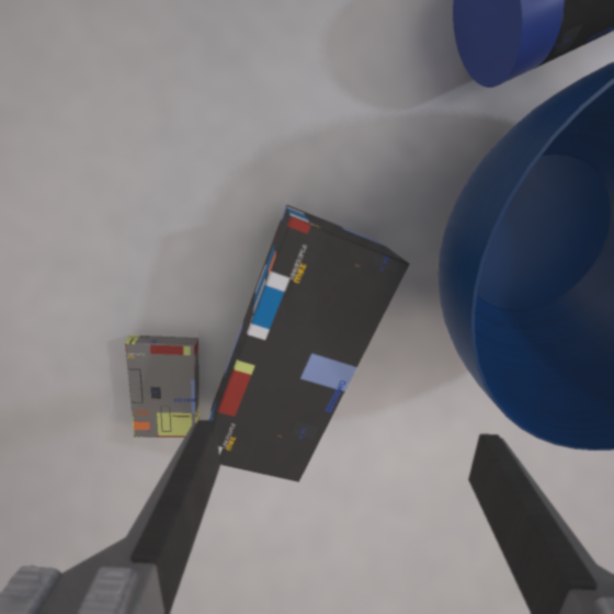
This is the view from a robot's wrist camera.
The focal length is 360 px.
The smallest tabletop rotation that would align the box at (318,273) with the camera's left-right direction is 68°.
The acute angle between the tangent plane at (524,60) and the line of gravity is 37°.
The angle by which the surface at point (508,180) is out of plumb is 1°.
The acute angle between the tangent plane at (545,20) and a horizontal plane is 22°.
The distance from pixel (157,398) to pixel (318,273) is 124 mm.
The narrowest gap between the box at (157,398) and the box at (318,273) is 7 mm.
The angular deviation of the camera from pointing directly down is 23°.
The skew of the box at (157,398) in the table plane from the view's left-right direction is 84°.
